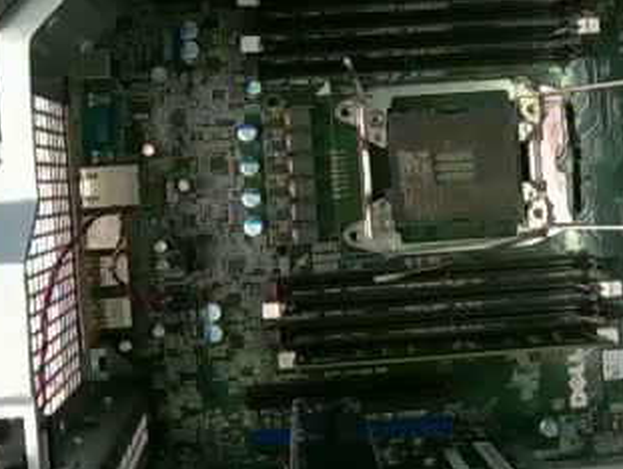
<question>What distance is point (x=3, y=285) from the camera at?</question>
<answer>202mm</answer>
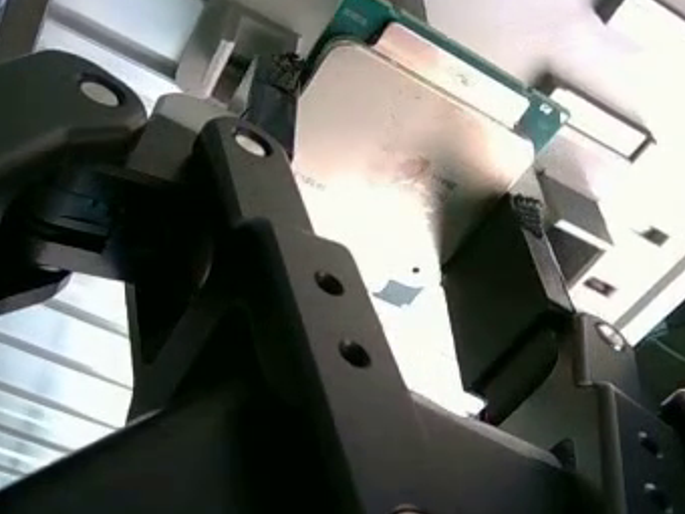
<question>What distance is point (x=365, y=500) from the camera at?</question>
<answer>66mm</answer>
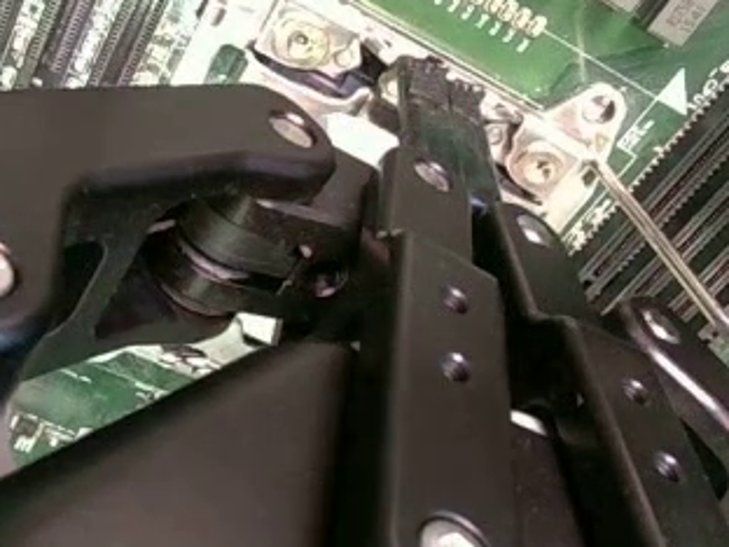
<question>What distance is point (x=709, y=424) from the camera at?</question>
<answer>117mm</answer>
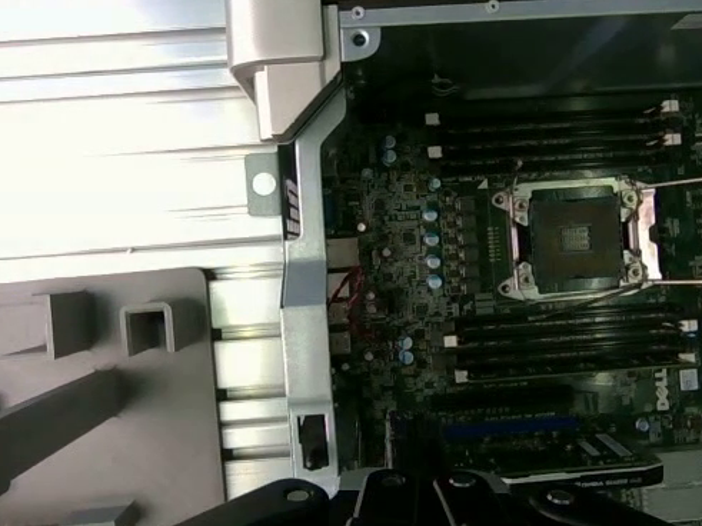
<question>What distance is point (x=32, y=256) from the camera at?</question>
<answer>381mm</answer>
